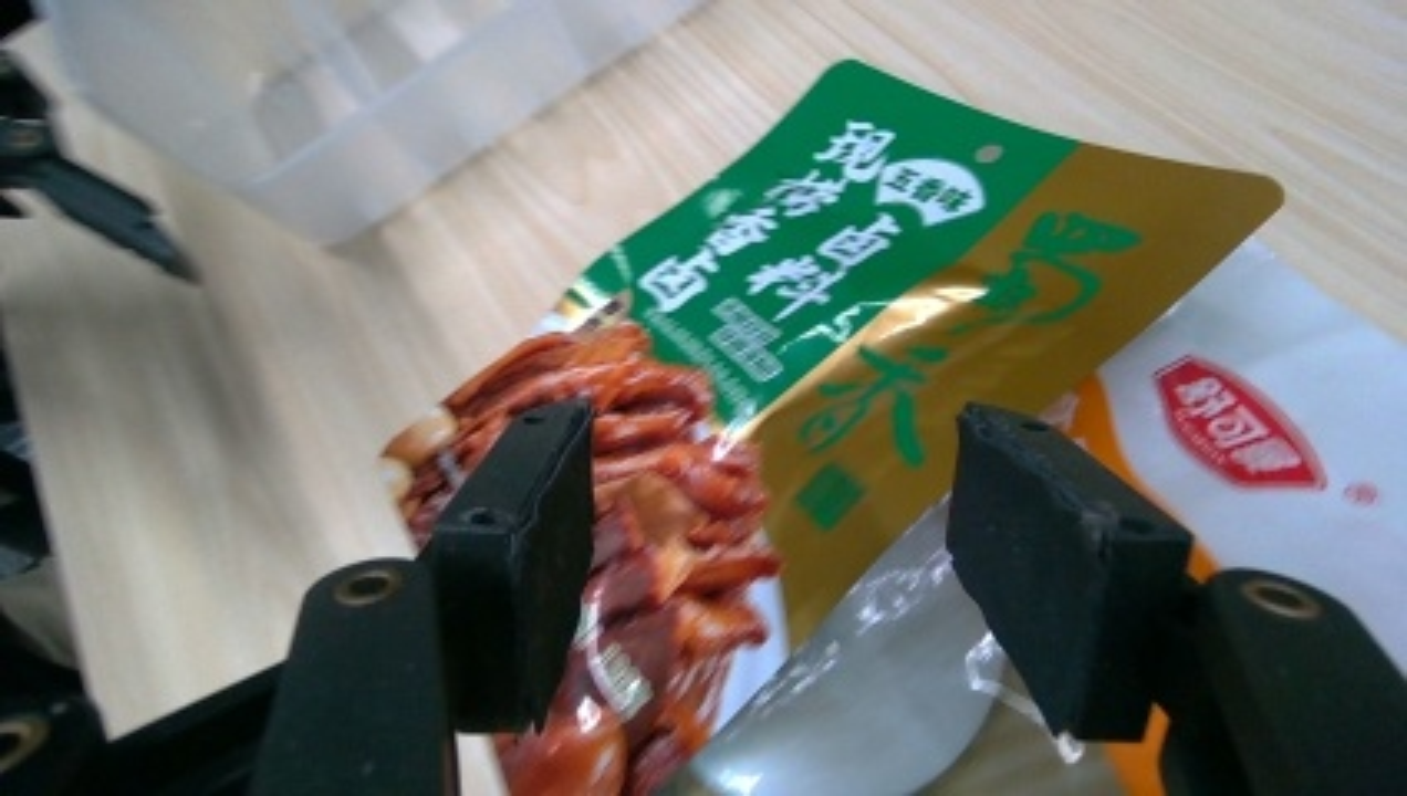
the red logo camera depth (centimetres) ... 17.3
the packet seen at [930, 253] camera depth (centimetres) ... 20.9
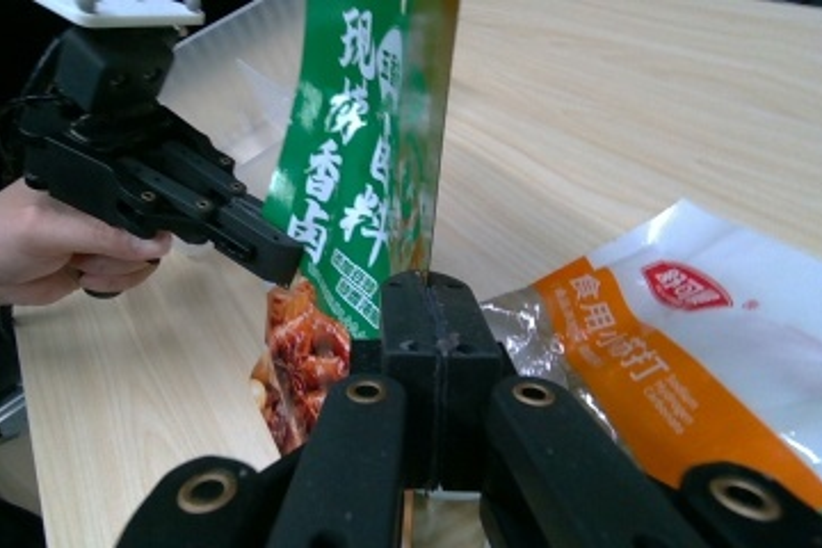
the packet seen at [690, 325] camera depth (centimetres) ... 19.6
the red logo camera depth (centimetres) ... 21.9
